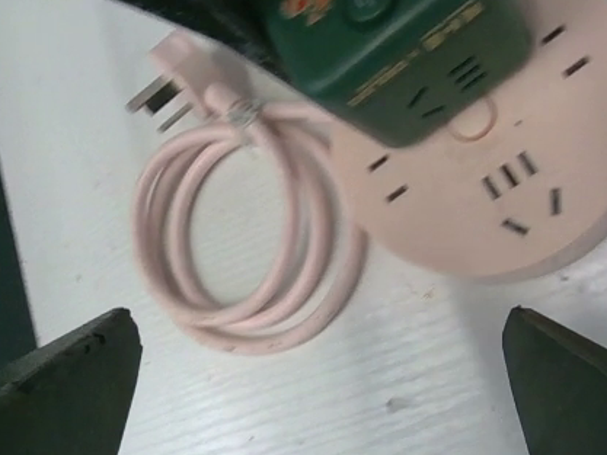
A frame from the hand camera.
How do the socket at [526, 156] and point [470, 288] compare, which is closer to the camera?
the socket at [526, 156]

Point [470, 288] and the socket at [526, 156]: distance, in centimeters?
5.5 cm

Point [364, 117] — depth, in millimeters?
176 mm

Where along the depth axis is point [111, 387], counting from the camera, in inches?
5.2 in

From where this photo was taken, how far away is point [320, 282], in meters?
0.248 m

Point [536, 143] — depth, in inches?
7.3 in

